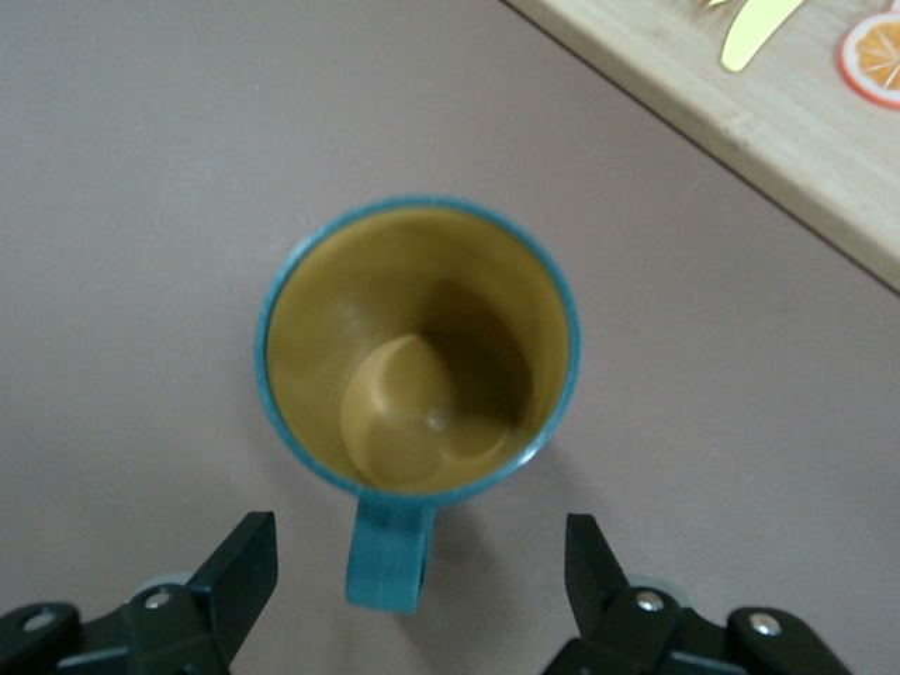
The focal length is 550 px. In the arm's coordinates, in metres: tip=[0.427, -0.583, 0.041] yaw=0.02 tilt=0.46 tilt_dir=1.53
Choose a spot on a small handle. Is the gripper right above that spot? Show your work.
Small handle: at (391, 535)
Spot straight below the gripper: (420, 549)
Gap right in the image: about -0.006 m
Gap up in the image: about 0.003 m
Image right, in the arm's axes = (cos(yaw), sin(yaw)) = (cos(0.02), sin(0.02)) = (1.000, 0.020)
Image up, in the arm's axes = (-sin(yaw), cos(yaw)) = (-0.020, 1.000)
Move = gap right * image right + gap up * image up = -0.006 * (1.000, 0.020) + 0.003 * (-0.020, 1.000) = (-0.006, 0.003) m
New position = tip + move = (0.427, -0.583) + (-0.006, 0.003) = (0.421, -0.580) m
Length of the move = sqrt((-0.006)^2 + 0.003^2) = 0.007 m
Lined up (within 0.02 m)? 0.007 < 0.02, so yes
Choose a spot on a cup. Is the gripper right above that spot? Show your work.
Cup: at (419, 345)
Spot straight below the gripper: (420, 549)
Gap right in the image: about -0.002 m
Gap up in the image: about 0.078 m
Image right, in the arm's axes = (cos(yaw), sin(yaw)) = (cos(0.02), sin(0.02)) = (1.000, 0.020)
Image up, in the arm's axes = (-sin(yaw), cos(yaw)) = (-0.020, 1.000)
Move = gap right * image right + gap up * image up = -0.002 * (1.000, 0.020) + 0.078 * (-0.020, 1.000) = (-0.004, 0.078) m
New position = tip + move = (0.427, -0.583) + (-0.004, 0.078) = (0.423, -0.505) m
Length of the move = sqrt((-0.004)^2 + 0.078^2) = 0.078 m
Lined up (within 0.02 m)? 0.078 >= 0.02, so no
